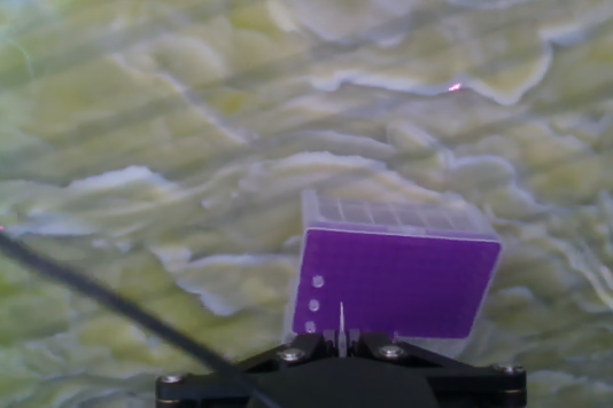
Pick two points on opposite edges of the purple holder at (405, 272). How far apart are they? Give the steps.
Physical size ~ 11.9 cm
Edge pixels: (302, 262), (491, 279)
Apparent size = sqrt((491 - 302)**2 + (279 - 262)**2) = 190 px
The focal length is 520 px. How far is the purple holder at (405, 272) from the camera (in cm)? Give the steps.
Depth = focal length * physical size / apparent size = 520 * 11.9 / 190 = 32.6 cm
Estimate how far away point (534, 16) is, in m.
0.290
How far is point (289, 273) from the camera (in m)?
0.358
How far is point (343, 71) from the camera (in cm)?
29.0
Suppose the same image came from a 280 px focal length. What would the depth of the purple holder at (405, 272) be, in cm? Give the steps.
Depth = focal length * physical size / apparent size = 280 * 11.9 / 190 = 17.5 cm
